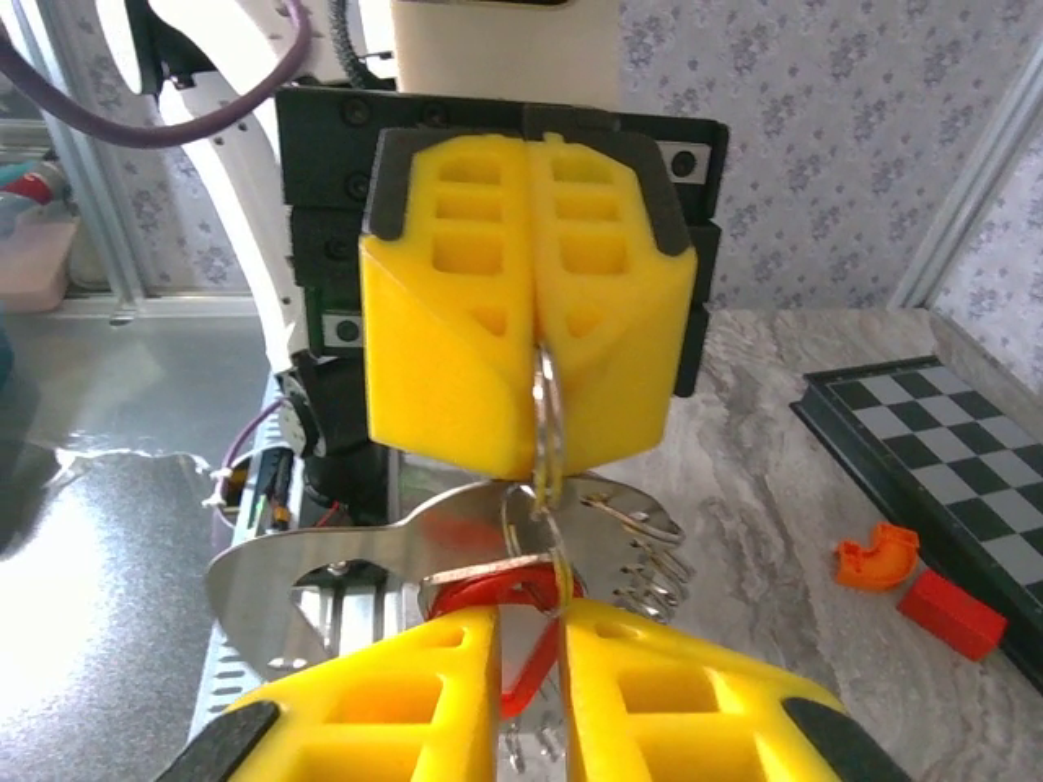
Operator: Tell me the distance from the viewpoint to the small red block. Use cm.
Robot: 47.2 cm
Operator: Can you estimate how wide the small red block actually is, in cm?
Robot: 3.8 cm
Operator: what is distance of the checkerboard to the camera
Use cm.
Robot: 57.0 cm
